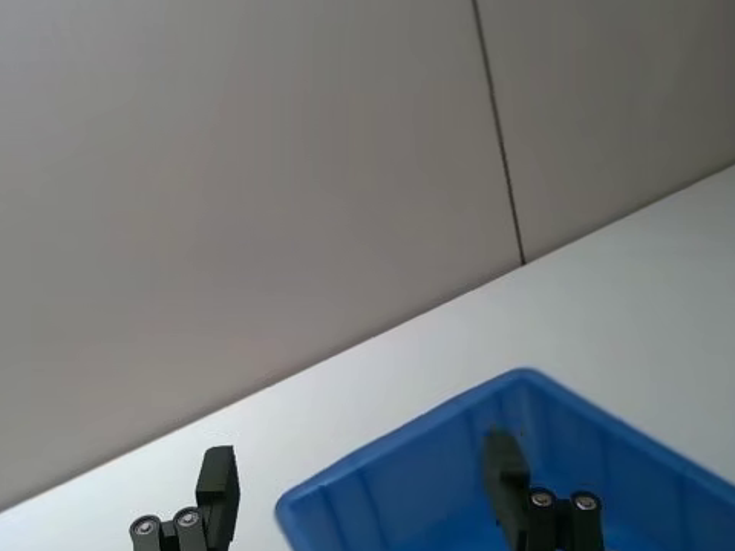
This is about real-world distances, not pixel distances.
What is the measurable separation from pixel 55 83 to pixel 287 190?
202 mm

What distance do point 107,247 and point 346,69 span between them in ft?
0.835

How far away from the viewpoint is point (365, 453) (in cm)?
33.6

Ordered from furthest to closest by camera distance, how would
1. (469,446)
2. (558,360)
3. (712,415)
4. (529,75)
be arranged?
(529,75)
(558,360)
(712,415)
(469,446)

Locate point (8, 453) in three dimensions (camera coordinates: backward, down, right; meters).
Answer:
(-0.475, 0.146, -0.293)

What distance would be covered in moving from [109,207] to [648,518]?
0.417 m

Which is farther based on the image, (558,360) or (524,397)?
(558,360)

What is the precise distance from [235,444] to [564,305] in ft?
1.049

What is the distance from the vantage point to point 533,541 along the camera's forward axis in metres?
0.149

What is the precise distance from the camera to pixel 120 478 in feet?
1.587

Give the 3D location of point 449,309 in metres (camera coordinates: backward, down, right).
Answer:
(-0.617, 0.034, 0.082)

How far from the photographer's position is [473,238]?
634 millimetres

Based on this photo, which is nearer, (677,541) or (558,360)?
(677,541)

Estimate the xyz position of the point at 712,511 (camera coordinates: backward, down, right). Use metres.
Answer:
(-0.275, 0.103, 0.150)

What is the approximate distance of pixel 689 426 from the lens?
400mm

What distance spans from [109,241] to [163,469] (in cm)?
19.0

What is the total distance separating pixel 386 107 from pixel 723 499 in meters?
0.402

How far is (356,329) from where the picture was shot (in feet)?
1.967

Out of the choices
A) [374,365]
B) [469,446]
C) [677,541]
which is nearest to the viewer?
[677,541]

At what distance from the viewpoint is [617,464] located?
0.321 m

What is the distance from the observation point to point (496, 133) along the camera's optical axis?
2.016ft

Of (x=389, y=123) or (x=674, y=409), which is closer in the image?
(x=674, y=409)

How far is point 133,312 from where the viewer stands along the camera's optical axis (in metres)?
0.495
